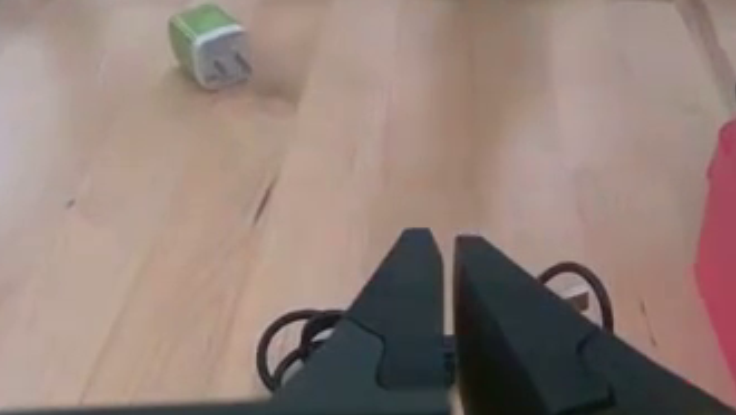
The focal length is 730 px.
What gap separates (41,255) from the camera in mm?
316

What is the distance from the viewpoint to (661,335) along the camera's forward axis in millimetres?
280

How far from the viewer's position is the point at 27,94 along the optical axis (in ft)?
1.334

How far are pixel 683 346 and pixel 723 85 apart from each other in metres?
0.202

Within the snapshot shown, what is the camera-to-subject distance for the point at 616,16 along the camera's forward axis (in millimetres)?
472

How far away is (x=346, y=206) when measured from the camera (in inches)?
13.26

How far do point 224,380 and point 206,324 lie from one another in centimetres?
2.8

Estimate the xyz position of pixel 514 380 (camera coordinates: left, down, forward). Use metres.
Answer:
(-0.015, 0.018, 0.075)

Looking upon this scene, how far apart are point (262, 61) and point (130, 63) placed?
7.7cm

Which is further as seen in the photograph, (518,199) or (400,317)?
(518,199)

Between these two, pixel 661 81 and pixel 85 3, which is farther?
pixel 85 3

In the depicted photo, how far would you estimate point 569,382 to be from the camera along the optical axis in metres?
0.066

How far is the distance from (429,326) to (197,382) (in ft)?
0.687

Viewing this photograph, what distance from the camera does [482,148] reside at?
36.9cm

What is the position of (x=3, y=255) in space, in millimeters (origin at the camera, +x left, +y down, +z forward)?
(154, 20, 316)

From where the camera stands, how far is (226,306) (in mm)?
295

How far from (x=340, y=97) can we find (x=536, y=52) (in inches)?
5.03

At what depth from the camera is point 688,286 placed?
29.9cm

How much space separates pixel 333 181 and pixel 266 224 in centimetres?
4.1

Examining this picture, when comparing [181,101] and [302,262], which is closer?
[302,262]

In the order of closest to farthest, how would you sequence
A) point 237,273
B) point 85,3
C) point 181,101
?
1. point 237,273
2. point 181,101
3. point 85,3

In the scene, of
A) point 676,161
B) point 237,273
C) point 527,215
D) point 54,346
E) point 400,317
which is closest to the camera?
point 400,317

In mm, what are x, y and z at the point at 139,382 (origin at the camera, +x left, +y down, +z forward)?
(81, 62, 269)
